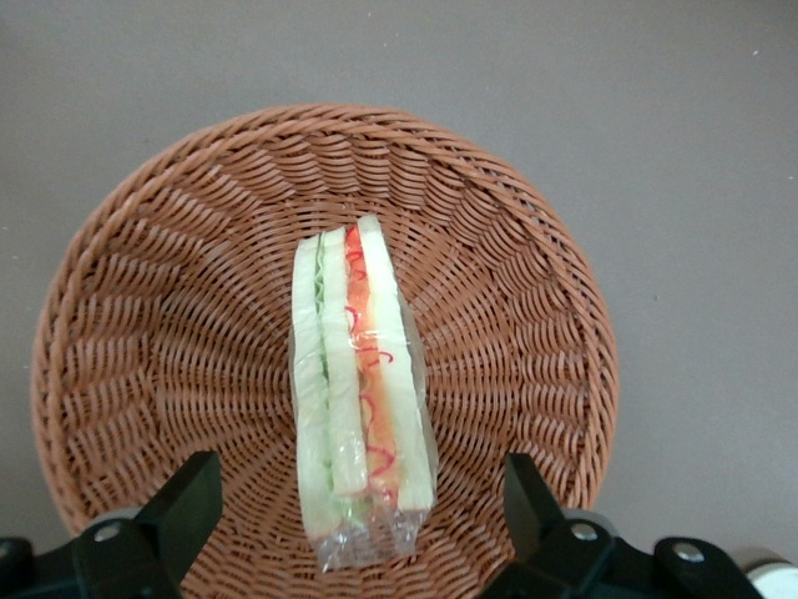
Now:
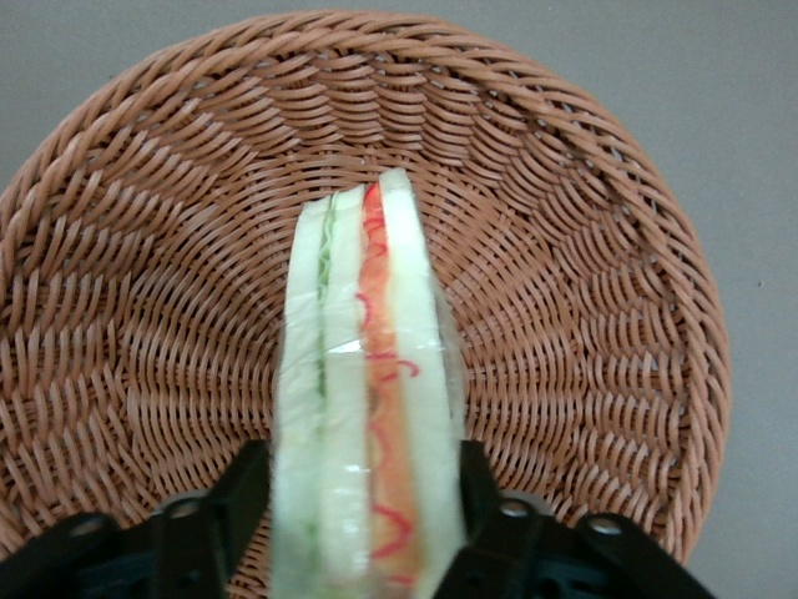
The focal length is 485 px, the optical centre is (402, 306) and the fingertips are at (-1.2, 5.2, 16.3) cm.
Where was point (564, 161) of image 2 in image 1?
[493, 209]
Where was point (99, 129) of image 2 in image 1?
[148, 189]
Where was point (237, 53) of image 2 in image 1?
[251, 135]
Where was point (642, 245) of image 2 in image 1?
[551, 271]
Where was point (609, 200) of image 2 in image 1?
[526, 238]
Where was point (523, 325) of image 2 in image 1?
[469, 332]
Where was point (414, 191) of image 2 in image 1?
[384, 231]
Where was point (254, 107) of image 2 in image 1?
[262, 170]
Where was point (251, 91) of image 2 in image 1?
[259, 159]
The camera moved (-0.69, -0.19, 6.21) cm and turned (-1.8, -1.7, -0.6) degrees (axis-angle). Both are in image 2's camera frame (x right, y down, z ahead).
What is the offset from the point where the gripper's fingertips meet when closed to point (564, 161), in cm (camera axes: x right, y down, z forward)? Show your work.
In image 1: (493, 209)
Lens distortion: small
Corrected for the turn = (493, 209) rotated by (1.8, 1.7, 0.6) degrees = (510, 193)
Disparity in x = 510 - 564 = -54 px
Pixels from centre = 510 - 402 = 108 px
Depth = (focal length · move right - pixels from centre · move ahead) / disparity = (485 · (-0.69) - 108 · 6.21) / (-54) = (-334.65 - 670.68) / (-54) = -1005.33 / (-54) = 18.6 cm
Right of the camera = (x - centre x) · depth / focal length = (564 - 402) · 18.6 / 485 = 6.2 cm
Down from the camera = (y - centre y) · depth / focal length = (161 - 306) · 18.6 / 485 = -5.6 cm
Offset = (right, down, depth) - fingertips = (6.2, -5.6, 18.6) - (-1.2, 5.2, 16.3) = (7.4, -10.8, 2.3) cm
Between the fingers? no
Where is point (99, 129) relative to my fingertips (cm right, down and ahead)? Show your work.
In image 1: (148, 189)
Lens distortion: small
Corrected for the turn = (148, 189) rotated by (1.8, 1.7, 0.6) degrees = (165, 172)
Disparity in x = 165 - 99 = 66 px
Pixels from centre = 165 - 402 = -237 px
Depth = (focal length · move right - pixels from centre · move ahead) / disparity = (485 · (-0.69) - (-237) · 6.21) / 66 = (-334.65 - (-1471.77)) / 66 = 1137.12 / 66 = 17.2 cm
Right of the camera = (x - centre x) · depth / focal length = (99 - 402) · 17.2 / 485 = -10.7 cm
Down from the camera = (y - centre y) · depth / focal length = (129 - 306) · 17.2 / 485 = -6.3 cm
Offset = (right, down, depth) - fingertips = (-10.7, -6.3, 17.2) - (-1.2, 5.2, 16.3) = (-9.5, -11.5, 0.9) cm
Between the fingers? no
